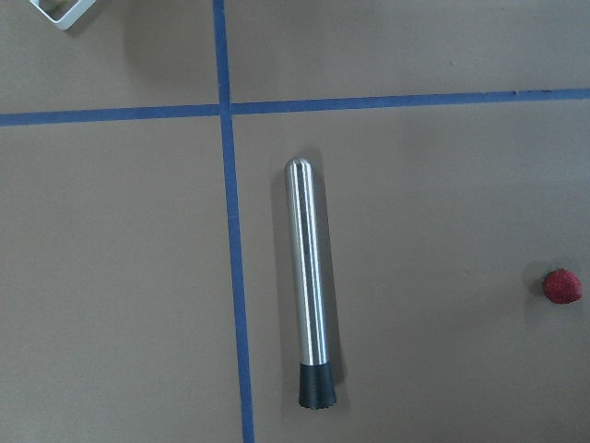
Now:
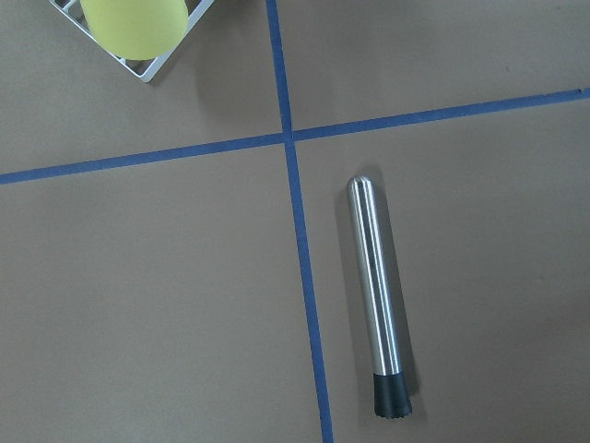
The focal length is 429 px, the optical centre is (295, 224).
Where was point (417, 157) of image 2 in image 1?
[357, 143]
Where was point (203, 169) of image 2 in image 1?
[126, 136]
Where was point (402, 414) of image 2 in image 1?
[327, 405]
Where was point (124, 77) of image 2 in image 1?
[36, 21]
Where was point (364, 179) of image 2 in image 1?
[304, 162]
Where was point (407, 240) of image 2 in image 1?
[342, 228]
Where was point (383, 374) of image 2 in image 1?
[310, 364]
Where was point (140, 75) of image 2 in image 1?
[56, 20]
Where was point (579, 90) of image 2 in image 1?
[514, 92]
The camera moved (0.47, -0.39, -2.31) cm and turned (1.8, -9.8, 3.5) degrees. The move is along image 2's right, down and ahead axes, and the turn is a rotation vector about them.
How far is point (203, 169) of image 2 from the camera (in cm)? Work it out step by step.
Same point in image 1: (126, 136)
Lens distortion: small
Without the rotation = (126, 136) rotated by (-1.8, 9.8, -3.5) degrees = (203, 162)
Disparity in y = 162 - 169 = -7 px, too small to triangulate
Estimated depth ≈ 40.6 cm
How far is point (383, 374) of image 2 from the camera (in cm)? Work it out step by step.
Same point in image 1: (310, 364)
Lens distortion: small
Without the rotation = (310, 364) rotated by (-1.8, 9.8, -3.5) degrees = (395, 379)
Disparity in x = 395 - 383 = 12 px
Pixels from centre = 395 - 295 = 100 px
Depth = (focal length × move right - pixels from centre × move ahead) / disparity = (429 × 0.47 - 100 × (-2.31)) / 12 = (201.63 - (-231)) / 12 = 432.63 / 12 = 36.1 cm
